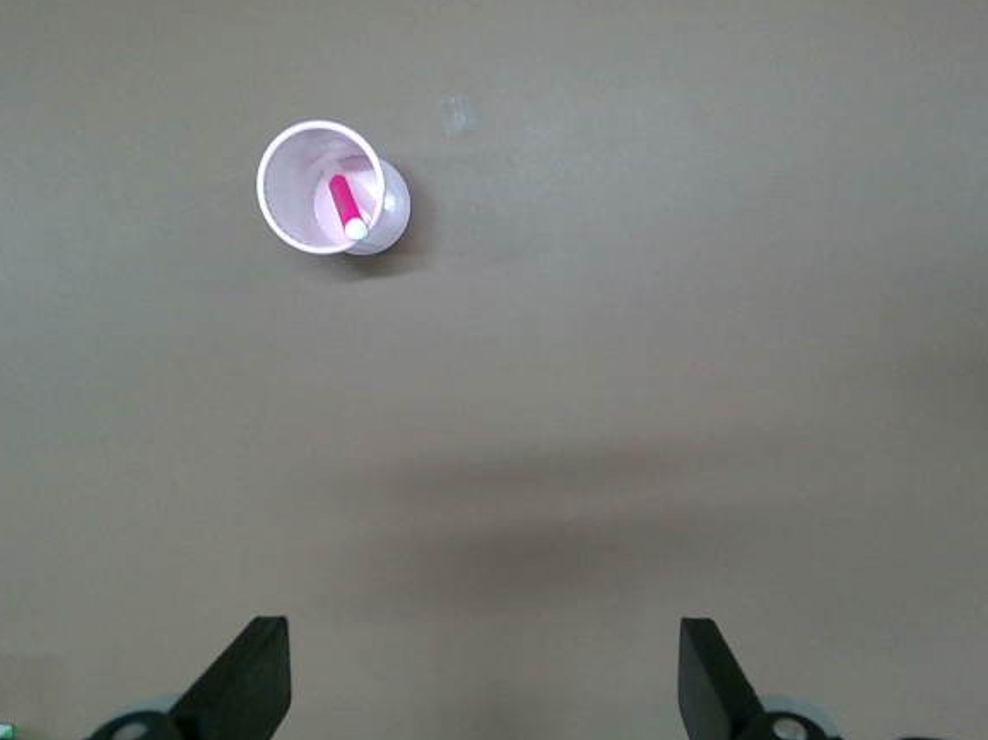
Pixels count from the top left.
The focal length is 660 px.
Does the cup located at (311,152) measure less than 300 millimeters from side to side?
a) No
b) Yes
b

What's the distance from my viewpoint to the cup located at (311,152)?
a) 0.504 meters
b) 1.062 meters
a

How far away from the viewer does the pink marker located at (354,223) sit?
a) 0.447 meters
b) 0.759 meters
a

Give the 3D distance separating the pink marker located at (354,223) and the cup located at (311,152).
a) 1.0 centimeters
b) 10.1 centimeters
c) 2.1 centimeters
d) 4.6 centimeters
b

